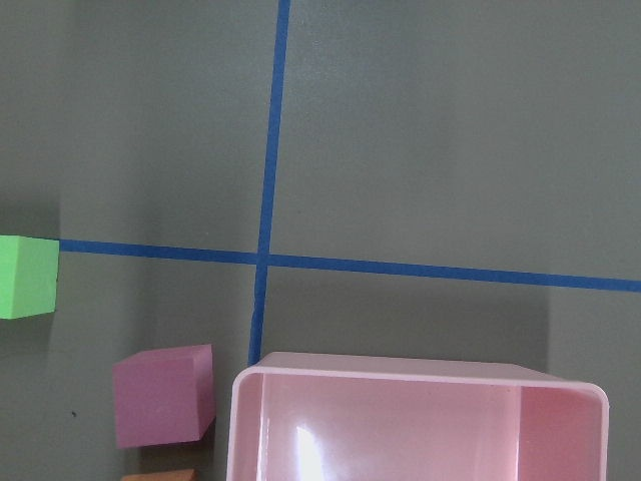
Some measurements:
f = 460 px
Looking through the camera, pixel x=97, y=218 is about 403 mm away.
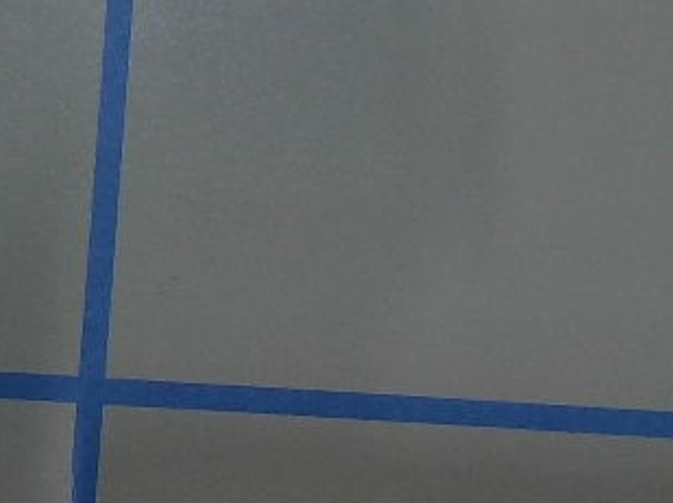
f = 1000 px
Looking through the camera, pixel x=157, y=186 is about 384 mm away.
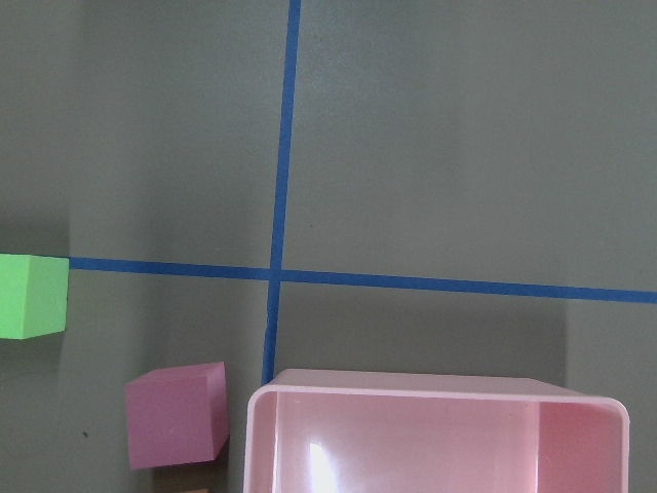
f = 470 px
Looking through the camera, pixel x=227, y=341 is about 406 mm away.
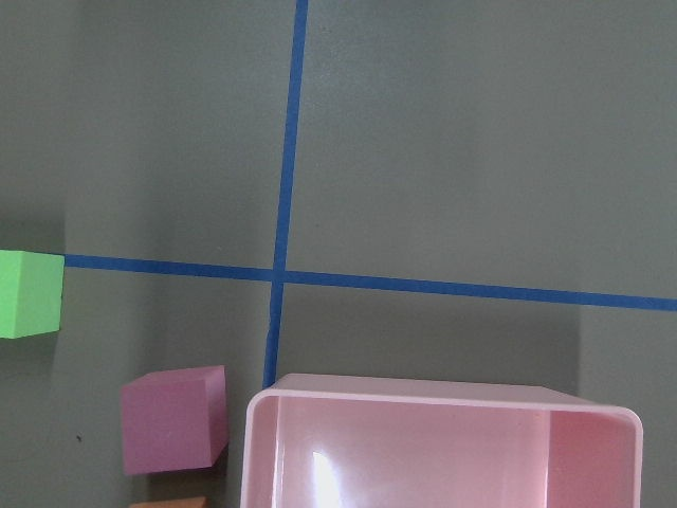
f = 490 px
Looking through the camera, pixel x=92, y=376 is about 398 mm away.
